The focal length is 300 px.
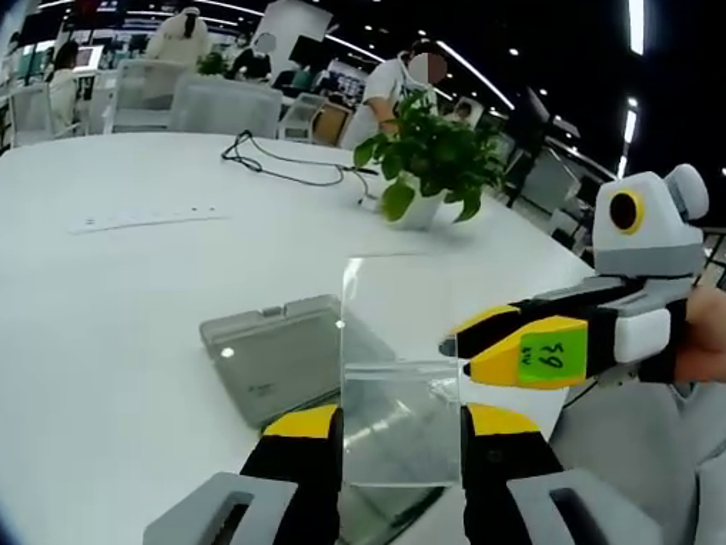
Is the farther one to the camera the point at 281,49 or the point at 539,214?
the point at 539,214

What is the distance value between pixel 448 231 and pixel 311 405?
692mm

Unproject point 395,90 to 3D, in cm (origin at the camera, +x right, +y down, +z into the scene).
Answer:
(14.5, -94.5, 135.1)

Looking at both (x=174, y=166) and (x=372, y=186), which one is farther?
(x=372, y=186)

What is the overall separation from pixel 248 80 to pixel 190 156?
10.912ft

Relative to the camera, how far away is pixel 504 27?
283.3 cm

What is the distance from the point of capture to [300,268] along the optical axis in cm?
43.0

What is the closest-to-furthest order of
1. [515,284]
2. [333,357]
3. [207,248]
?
[333,357], [207,248], [515,284]

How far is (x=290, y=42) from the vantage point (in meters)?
3.901

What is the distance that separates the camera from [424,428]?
0.318 feet

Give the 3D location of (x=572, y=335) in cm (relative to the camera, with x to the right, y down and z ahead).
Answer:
(7.9, 2.5, 9.3)

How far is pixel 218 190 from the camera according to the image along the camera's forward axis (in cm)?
54.6

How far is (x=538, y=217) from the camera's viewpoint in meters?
4.865

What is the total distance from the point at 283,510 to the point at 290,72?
13.774 feet

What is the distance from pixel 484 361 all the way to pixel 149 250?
1.374ft

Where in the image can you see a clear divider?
(395, 413)

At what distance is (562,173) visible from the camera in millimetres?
4506

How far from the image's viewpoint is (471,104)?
182.60 inches
